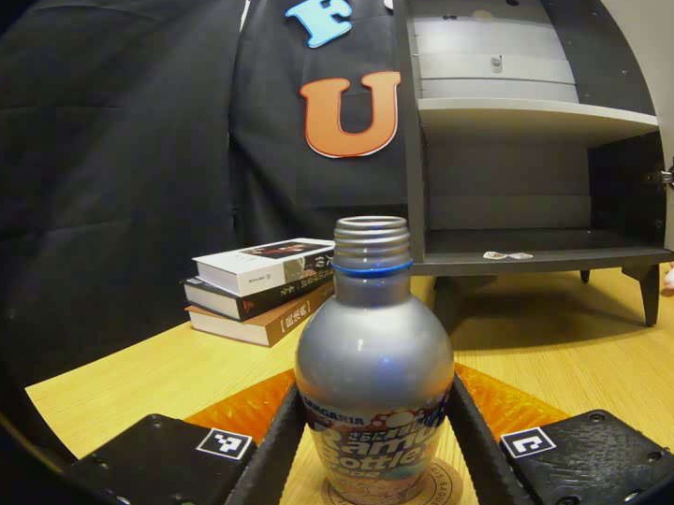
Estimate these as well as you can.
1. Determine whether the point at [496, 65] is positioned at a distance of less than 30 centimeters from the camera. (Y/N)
N
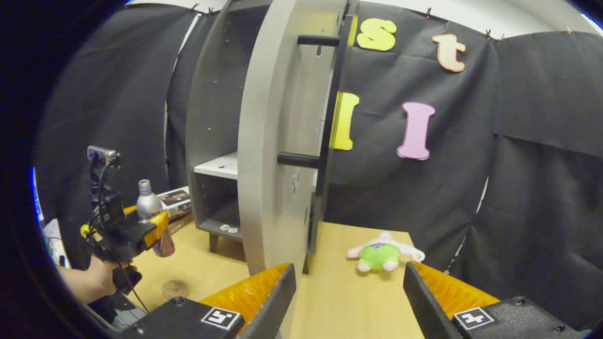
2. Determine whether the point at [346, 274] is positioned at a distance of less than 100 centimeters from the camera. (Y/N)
Y
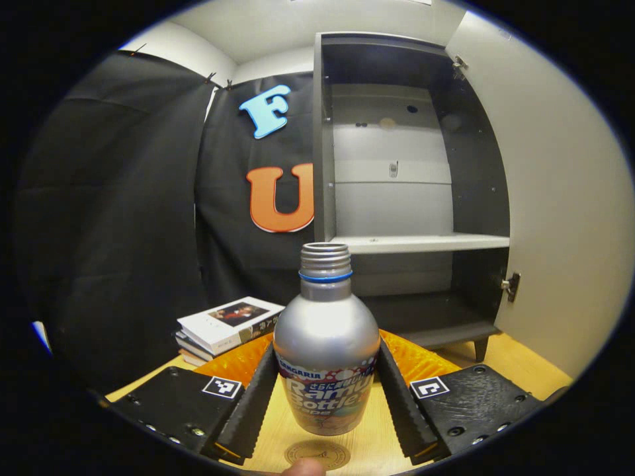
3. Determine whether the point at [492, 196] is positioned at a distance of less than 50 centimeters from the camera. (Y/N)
Y
